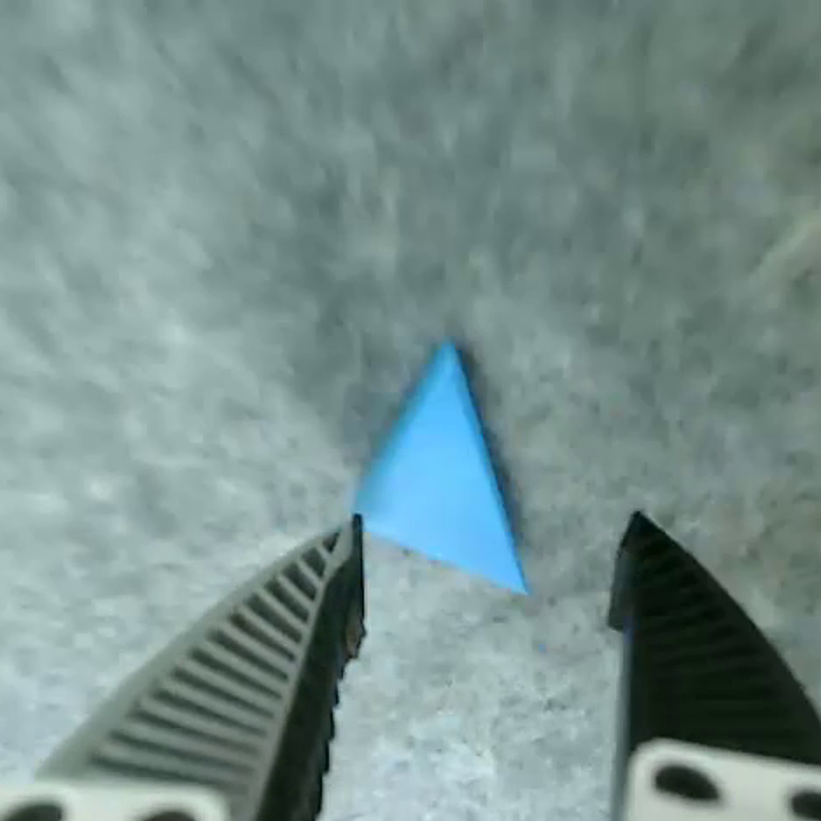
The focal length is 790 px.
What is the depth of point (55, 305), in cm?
12.2
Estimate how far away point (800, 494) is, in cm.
14.8
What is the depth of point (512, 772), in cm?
17.8
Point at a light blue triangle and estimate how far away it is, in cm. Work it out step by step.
Pixel: (429, 498)
Edges: (356, 506), (491, 466)
Size in pixels = sqrt((491 - 356)**2 + (506 - 466)**2) = 141 px
Actual size ~ 2.5 cm
Depth = focal length * actual size / size in pixels = 790 * 2.5 / 141 = 14.0 cm
